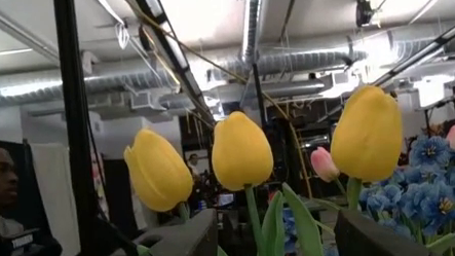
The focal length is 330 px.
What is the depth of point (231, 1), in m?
3.35
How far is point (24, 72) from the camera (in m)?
4.05
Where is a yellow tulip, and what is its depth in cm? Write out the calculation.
Location: (241, 154)
Opposite edges: (228, 116), (250, 184)
Span in the image = √((250 − 228)² + (184 − 116)²) = 71 px
Real span ≈ 4.3 cm
Depth = focal length × real span / span in the image = 330 × 4.3 / 71 = 20.0 cm
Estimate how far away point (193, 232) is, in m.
0.09
